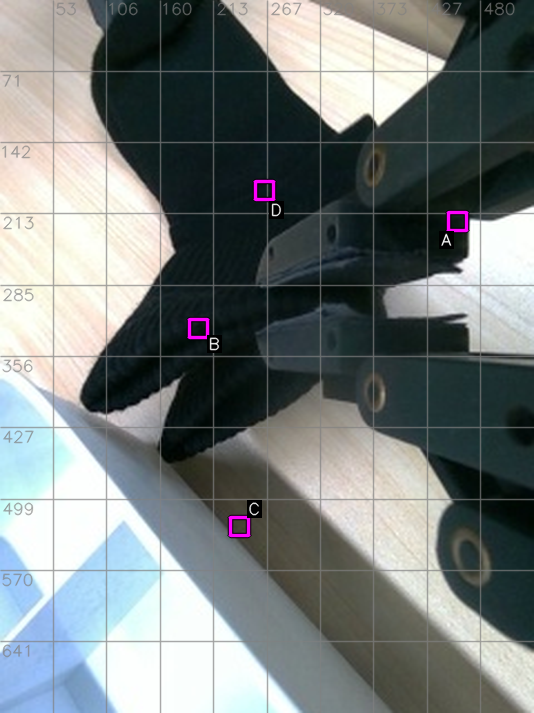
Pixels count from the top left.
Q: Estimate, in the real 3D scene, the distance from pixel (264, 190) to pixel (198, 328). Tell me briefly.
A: About 11.5 cm.
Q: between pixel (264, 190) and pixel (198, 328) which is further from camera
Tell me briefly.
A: Pixel (264, 190), I'd say.
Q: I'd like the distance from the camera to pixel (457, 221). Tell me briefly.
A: It's about 8.0 cm away.
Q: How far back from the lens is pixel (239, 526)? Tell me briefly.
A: Maybe 16.4 cm.
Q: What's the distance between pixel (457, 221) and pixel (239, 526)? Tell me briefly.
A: It's about 12.3 cm.
